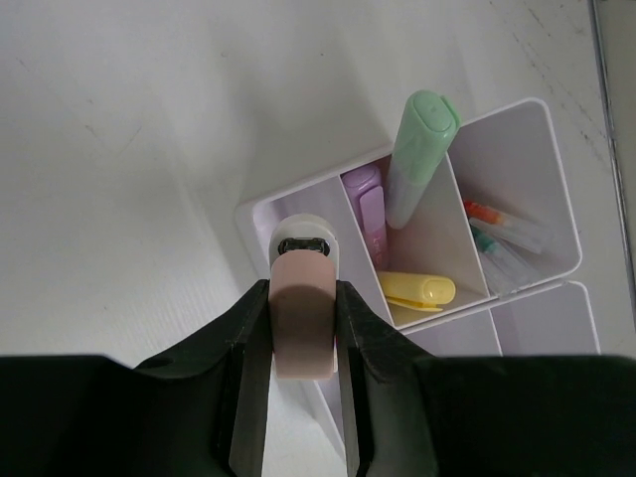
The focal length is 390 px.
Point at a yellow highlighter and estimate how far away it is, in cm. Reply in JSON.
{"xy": [415, 292], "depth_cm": 19.2}
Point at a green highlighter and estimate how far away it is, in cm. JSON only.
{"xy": [429, 126], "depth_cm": 14.4}
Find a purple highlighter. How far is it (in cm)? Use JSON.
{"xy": [363, 188], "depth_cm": 20.5}
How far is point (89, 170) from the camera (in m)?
0.24
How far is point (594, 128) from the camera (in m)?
0.39
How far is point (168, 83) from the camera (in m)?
0.25
